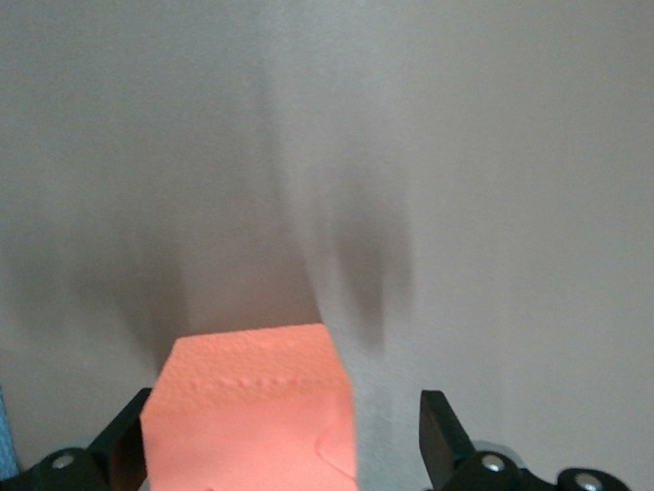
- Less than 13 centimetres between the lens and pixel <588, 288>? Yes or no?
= no
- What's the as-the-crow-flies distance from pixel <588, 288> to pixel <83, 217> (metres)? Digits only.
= 0.216
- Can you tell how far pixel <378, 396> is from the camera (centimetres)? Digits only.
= 18.9
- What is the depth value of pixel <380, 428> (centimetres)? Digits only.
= 19.1
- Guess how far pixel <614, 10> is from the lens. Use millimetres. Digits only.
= 180
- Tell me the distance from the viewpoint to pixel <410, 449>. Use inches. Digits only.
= 7.7
